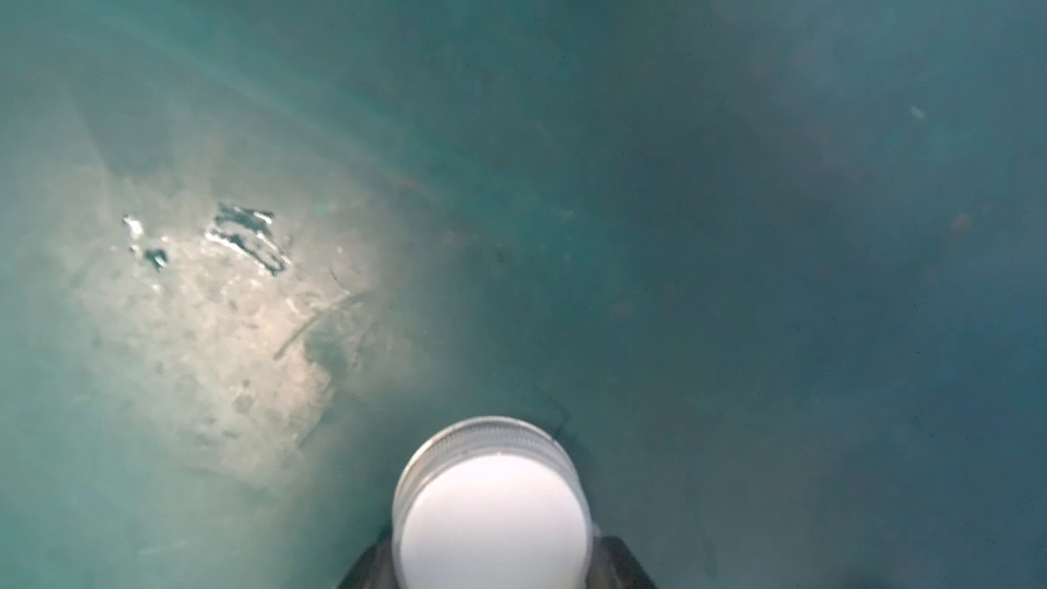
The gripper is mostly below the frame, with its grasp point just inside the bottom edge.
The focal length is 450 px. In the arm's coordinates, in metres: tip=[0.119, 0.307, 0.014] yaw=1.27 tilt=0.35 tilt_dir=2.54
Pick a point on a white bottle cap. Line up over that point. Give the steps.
White bottle cap: at (494, 542)
Spot straight below the gripper: (486, 571)
Error right in the picture: about 0.001 m
Error up in the picture: about 0.012 m
Picture right, in the arm's axes = (cos(yaw), sin(yaw)) = (cos(1.27), sin(1.27)) = (0.296, 0.955)
Picture up, in the arm's axes = (-sin(yaw), cos(yaw)) = (-0.955, 0.296)
Move = error right * picture right + error up * picture up = 0.001 * (0.296, 0.955) + 0.012 * (-0.955, 0.296) = (-0.011, 0.005) m
Goal = tip + move = (0.119, 0.307) + (-0.011, 0.005) = (0.108, 0.312) m
Distance to move = sqrt((-0.011)^2 + 0.005^2) = 0.012 m
Lined up already (within 0.02 m)? 0.012 < 0.02, so yes
